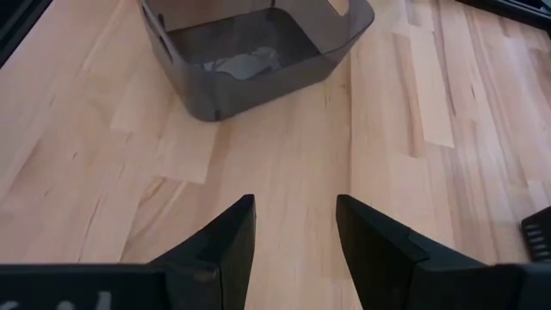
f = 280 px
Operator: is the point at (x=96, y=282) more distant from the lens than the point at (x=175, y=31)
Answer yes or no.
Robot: no
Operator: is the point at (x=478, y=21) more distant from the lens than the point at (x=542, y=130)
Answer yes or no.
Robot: yes
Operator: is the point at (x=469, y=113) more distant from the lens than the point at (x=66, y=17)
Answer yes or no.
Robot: yes
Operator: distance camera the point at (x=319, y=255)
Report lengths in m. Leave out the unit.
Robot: 0.24
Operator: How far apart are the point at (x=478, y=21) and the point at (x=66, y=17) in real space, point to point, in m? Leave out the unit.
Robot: 0.59
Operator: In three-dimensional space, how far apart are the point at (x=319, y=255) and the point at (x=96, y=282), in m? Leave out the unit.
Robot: 0.23
